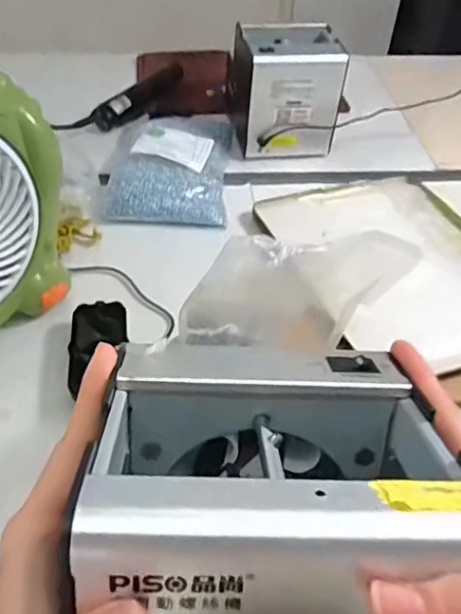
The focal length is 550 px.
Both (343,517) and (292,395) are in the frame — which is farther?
(292,395)

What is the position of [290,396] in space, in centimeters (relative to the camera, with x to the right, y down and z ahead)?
(2.5, 3.7, 22.8)

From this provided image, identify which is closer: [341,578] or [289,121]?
[341,578]

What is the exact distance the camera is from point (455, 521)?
0.156m

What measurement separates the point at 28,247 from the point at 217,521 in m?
0.415

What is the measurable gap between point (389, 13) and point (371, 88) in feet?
4.207

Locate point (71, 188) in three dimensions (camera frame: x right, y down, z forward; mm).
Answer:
(-194, -146, 662)

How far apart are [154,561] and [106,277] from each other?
1.526 ft

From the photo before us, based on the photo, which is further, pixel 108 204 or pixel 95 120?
pixel 95 120

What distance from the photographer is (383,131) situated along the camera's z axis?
2.630 feet

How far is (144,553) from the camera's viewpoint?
14.7cm

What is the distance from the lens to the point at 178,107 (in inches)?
33.11

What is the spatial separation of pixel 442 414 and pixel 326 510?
8.2cm

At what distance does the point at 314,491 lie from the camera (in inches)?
6.38

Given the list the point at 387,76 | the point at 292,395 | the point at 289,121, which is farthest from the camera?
the point at 387,76

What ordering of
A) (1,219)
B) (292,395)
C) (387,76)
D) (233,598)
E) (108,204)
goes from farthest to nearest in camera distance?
(387,76) → (108,204) → (1,219) → (292,395) → (233,598)

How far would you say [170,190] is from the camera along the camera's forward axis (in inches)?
25.71

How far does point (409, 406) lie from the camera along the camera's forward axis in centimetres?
22.5

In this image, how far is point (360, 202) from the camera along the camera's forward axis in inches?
26.52

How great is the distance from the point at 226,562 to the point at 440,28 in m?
2.103

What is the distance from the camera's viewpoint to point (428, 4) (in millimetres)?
1873

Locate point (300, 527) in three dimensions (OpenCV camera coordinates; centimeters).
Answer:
(1.9, 6.2, 15.5)
